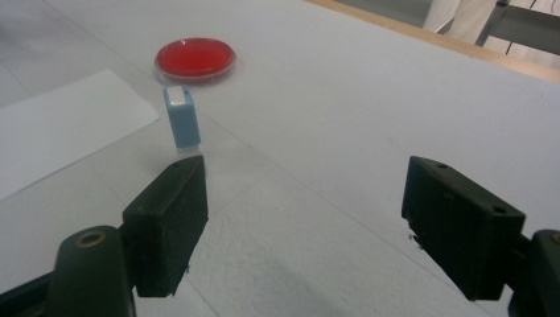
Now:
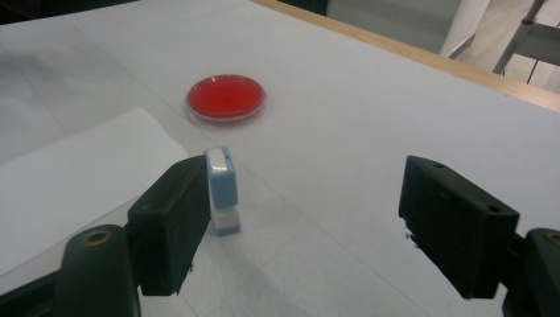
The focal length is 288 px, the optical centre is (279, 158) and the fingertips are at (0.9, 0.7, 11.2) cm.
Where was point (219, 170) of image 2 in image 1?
[177, 104]
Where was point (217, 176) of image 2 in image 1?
[175, 109]
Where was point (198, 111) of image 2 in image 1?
[166, 70]
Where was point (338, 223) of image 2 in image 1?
[303, 166]
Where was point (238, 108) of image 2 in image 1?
[207, 67]
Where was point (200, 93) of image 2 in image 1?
[168, 54]
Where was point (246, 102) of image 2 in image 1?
[215, 62]
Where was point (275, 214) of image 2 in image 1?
[241, 160]
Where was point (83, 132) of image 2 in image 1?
[49, 92]
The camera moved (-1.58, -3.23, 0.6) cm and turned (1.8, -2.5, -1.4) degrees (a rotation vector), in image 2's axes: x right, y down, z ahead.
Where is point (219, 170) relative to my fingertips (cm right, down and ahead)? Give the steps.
In image 1: (177, 104)
Lens distortion: small
Without the rotation = (177, 104) rotated by (-1.8, 2.5, 1.4) degrees = (193, 112)
Disparity in y = 112 − 170 = -58 px
Pixels from centre = 112 − 158 = -46 px
Depth = (focal length × move down − pixels from centre × move ahead) / disparity = (288 × (-3.23) − (-46) × 0.6) / (-58) = (-930.24 − (-27.6)) / (-58) = -902.64 / (-58) = 15.6 cm
Right of the camera = (x − centre x) × depth / focal length = (219 − 279) × 15.6 / 288 = -3.2 cm
Down from the camera = (y − centre y) × depth / focal length = (170 − 158) × 15.6 / 288 = 0.6 cm
From the fingertips = (right, down, depth) − fingertips = (-3.2, 0.6, 15.6) − (0.9, 0.7, 11.2) = (-4.1, -0.1, 4.4) cm
Between the fingers? no
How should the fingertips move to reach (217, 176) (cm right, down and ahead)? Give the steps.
In image 1: (175, 109)
Lens distortion: small
Without the rotation = (175, 109) rotated by (-1.8, 2.5, 1.4) degrees = (191, 117)
Disparity in y = 117 − 176 = -59 px
Pixels from centre = 117 − 158 = -41 px
Depth = (focal length × move down − pixels from centre × move ahead) / disparity = (288 × (-3.23) − (-41) × 0.6) / (-59) = (-930.24 − (-24.6)) / (-59) = -905.64 / (-59) = 15.3 cm
Right of the camera = (x − centre x) × depth / focal length = (217 − 279) × 15.3 / 288 = -3.3 cm
Down from the camera = (y − centre y) × depth / focal length = (176 − 158) × 15.3 / 288 = 1.0 cm
From the fingertips = (right, down, depth) − fingertips = (-3.3, 1.0, 15.3) − (0.9, 0.7, 11.2) = (-4.2, 0.3, 4.1) cm
Between the fingers? no
